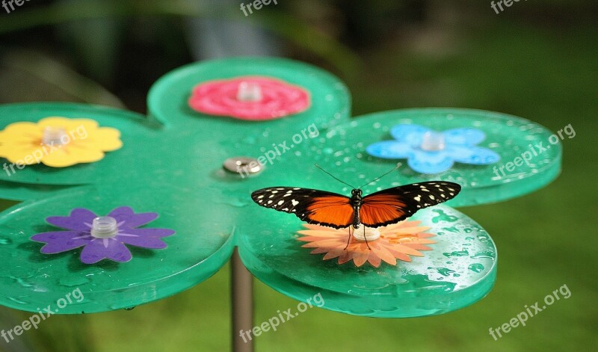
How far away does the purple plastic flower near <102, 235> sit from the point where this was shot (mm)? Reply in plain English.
The image puts the purple plastic flower near <102, 235> at a depth of 420 mm.
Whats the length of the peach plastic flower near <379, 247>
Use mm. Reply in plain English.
Measured end to end, the peach plastic flower near <379, 247> is approximately 48 mm.
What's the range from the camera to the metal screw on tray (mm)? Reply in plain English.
From the lens, the metal screw on tray is about 476 mm away.
